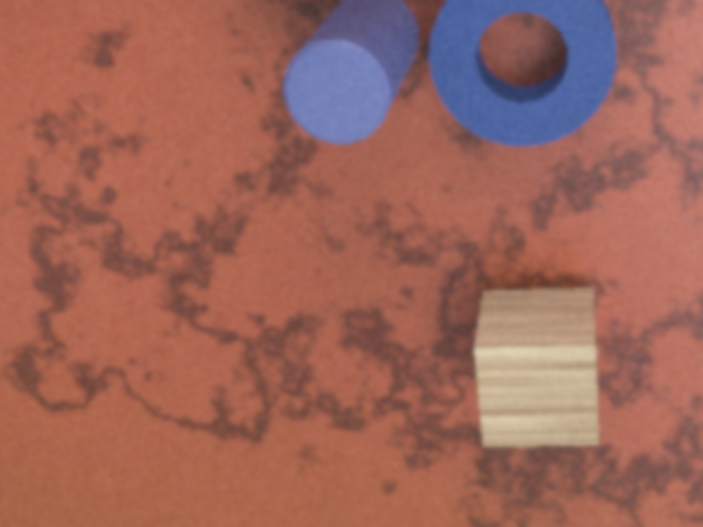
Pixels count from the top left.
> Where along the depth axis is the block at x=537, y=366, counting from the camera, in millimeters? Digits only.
387
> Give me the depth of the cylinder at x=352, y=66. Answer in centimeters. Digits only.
32.0
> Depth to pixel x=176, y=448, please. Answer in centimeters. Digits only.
49.2
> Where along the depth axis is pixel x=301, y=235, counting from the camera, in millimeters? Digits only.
431
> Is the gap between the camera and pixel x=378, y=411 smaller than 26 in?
Yes.
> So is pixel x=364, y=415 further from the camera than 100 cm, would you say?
No.
